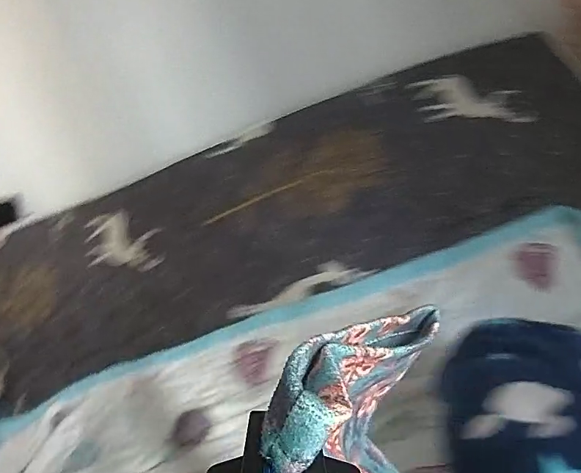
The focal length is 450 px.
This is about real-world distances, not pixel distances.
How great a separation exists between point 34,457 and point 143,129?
0.902 meters

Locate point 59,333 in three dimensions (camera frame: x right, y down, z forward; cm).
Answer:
(-61.4, 24.0, 107.5)

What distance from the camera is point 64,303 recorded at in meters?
1.109

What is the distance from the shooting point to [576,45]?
0.921 meters

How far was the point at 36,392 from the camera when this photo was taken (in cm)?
100.5

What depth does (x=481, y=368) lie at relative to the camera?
1.438 ft

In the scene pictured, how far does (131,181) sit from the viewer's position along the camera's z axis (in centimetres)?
125.8

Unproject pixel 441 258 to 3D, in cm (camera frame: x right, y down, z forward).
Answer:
(28.4, 3.5, 82.0)

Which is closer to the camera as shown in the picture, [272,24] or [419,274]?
[419,274]

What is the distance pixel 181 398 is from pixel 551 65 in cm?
113.2

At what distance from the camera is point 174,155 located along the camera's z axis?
122.9cm

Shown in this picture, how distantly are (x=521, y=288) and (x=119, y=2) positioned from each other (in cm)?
121.6

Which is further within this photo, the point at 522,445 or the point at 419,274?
the point at 419,274

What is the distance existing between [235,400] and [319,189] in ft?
1.609

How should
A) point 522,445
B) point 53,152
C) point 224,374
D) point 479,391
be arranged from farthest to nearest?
point 53,152 → point 224,374 → point 479,391 → point 522,445

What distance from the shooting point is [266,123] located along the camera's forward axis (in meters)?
1.149

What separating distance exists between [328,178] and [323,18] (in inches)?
17.68

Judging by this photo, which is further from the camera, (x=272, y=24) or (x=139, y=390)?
(x=272, y=24)

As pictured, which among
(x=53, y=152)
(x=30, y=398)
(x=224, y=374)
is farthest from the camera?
(x=53, y=152)

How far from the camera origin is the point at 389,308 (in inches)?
30.49

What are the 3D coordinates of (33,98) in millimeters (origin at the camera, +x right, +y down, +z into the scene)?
(-779, -456, 1196)

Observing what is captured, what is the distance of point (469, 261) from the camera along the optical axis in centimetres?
79.4

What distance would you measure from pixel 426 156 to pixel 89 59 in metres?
0.954
